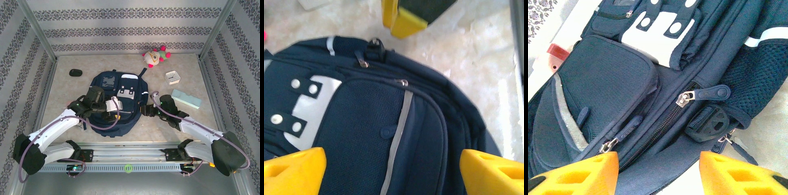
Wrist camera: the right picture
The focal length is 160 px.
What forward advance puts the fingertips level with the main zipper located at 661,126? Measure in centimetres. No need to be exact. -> approx. 5 centimetres
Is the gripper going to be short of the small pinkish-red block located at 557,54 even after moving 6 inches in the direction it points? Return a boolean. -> true
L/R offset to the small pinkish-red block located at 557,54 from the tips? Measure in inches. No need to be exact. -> left: 10 inches
